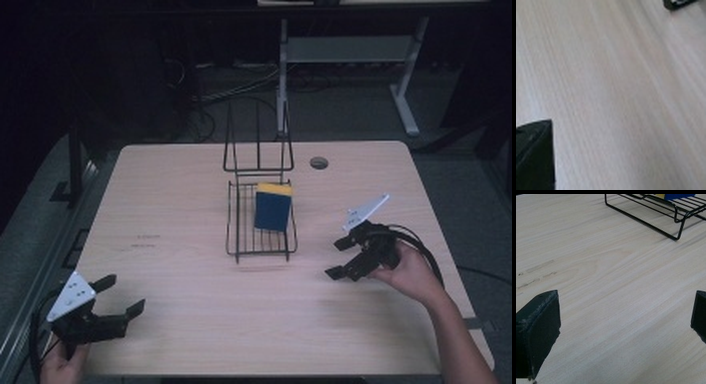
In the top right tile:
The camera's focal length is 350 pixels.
Operator: Along the viewing direction, how far away is pixel (528,47)? Round it.
Robot: 19 cm
Operator: Say which is more distant from the camera: pixel (552,25) or pixel (612,128).
Robot: Pixel (552,25)
Operator: Pixel (590,78) is how far from the camera? Round it.
Robot: 18 cm
Operator: Compute the depth of pixel (701,99) in camera coordinates. Round it.
Robot: 16 cm
Operator: What distance is pixel (549,56) from the camera at? Round it.
Robot: 19 cm
Operator: Camera distance of pixel (641,158)? Round it.
Robot: 15 cm
